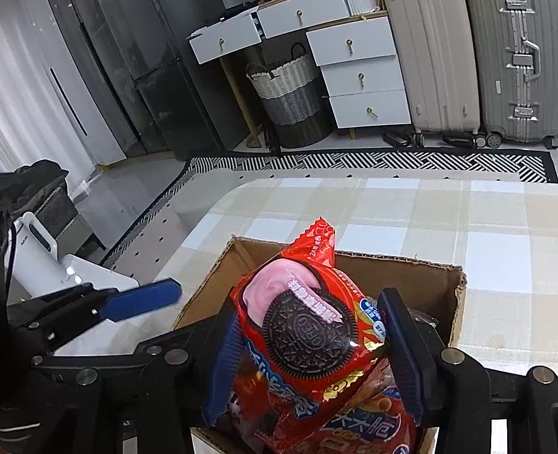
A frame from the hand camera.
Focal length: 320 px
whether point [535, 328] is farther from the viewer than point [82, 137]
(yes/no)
no

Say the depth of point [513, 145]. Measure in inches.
approx. 43.3 inches

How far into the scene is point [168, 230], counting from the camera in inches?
approx. 60.5 inches

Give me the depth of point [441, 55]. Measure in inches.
approx. 41.1 inches

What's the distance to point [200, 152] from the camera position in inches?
approx. 81.0 inches

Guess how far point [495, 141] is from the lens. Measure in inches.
approx. 44.4 inches

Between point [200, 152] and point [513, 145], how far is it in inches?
approx. 72.3 inches

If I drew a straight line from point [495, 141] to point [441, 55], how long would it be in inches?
approx. 17.7 inches

